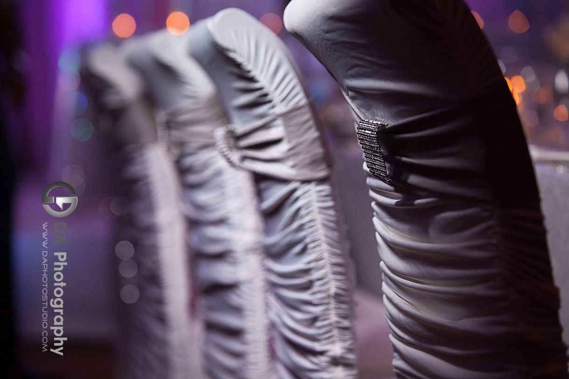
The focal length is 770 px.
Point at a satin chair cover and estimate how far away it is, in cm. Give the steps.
Position in the image: (145, 226)
Edge pixels: (116, 48), (168, 376)
Size in pixels = √((168 - 116)² + (376 - 48)²) = 332 px
True size ≈ 56.0 cm
Distance from the camera = focal length × true size / size in pixels = 770 × 56.0 / 332 = 129.9 cm
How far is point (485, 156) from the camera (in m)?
0.696
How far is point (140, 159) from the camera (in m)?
1.307
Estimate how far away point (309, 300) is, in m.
0.908
